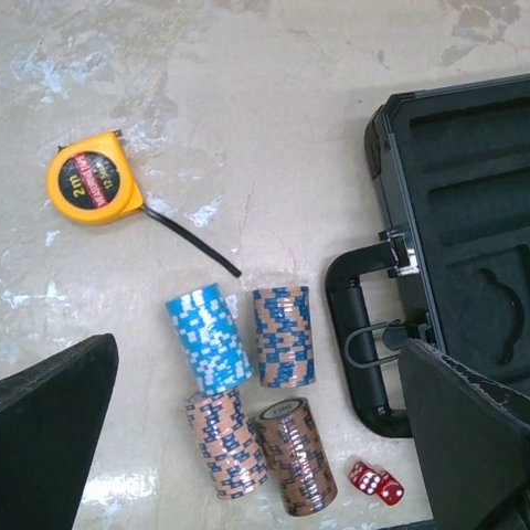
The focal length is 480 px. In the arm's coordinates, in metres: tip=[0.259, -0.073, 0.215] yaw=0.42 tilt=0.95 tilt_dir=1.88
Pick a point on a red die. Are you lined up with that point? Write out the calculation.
Red die: pixel (390, 494)
Spot straight below the gripper: (227, 330)
Gap right in the image ≈ 0.123 m
Gap up in the image ≈ -0.120 m
Image right, in the arm's axes = (cos(yaw), sin(yaw)) = (cos(0.42), sin(0.42)) = (0.913, 0.408)
Image up, in the arm's axes = (-sin(yaw), cos(yaw)) = (-0.408, 0.913)
Move = gap right · image right + gap up · image up = 0.123 · (0.913, 0.408) + (-0.120) · (-0.408, 0.913) = (0.161, -0.059) m
New position = tip + move = (0.259, -0.073) + (0.161, -0.059) = (0.420, -0.132) m
Distance to move = √(0.161² + (-0.059)²) = 0.171 m
Lined up (within 0.02 m)? 0.171 ≥ 0.02, so no
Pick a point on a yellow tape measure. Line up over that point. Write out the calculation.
Yellow tape measure: pixel (94, 192)
Spot straight below the gripper: (227, 330)
Gap right in the image ≈ -0.091 m
Gap up in the image ≈ 0.091 m
Image right, in the arm's axes = (cos(yaw), sin(yaw)) = (cos(0.42), sin(0.42)) = (0.913, 0.408)
Image up, in the arm's axes = (-sin(yaw), cos(yaw)) = (-0.408, 0.913)
Move = gap right · image right + gap up · image up = -0.091 · (0.913, 0.408) + 0.091 · (-0.408, 0.913) = (-0.120, 0.046) m
New position = tip + move = (0.259, -0.073) + (-0.120, 0.046) = (0.139, -0.027) m
Distance to move = √((-0.120)² + 0.046²) = 0.129 m
Lined up before the move (within 0.02 m)? 0.129 ≥ 0.02, so no
